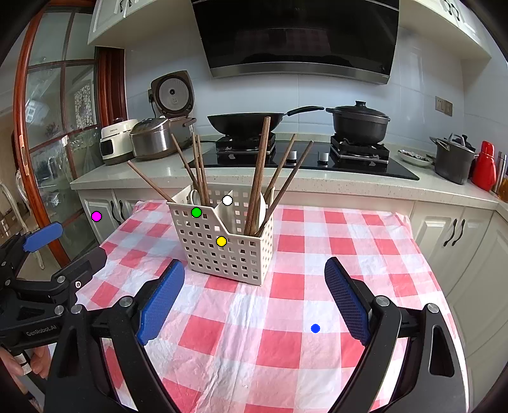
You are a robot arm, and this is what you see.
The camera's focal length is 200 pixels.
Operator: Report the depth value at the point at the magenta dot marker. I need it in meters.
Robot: 0.791 m.
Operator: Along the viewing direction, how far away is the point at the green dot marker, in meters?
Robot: 0.268 m.
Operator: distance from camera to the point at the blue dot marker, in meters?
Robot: 0.236 m.
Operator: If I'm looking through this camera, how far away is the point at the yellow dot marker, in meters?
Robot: 0.282 m.
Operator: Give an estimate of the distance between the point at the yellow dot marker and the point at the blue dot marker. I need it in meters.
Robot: 0.188 m.
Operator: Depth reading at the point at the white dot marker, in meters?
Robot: 0.313 m.
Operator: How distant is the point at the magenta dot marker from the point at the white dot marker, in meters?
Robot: 0.937 m.
